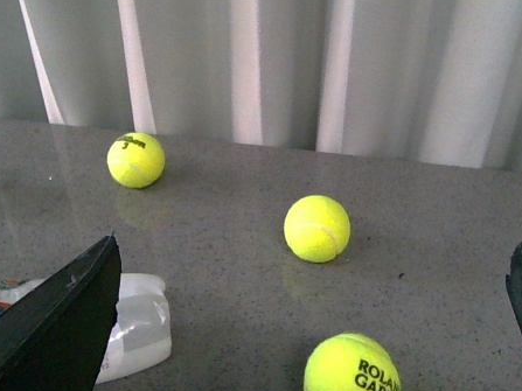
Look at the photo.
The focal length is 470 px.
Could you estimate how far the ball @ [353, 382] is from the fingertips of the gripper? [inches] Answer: approximately 9.5 inches
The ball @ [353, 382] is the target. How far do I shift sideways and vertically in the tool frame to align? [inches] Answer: 1.8 inches to the right; 8.3 inches down
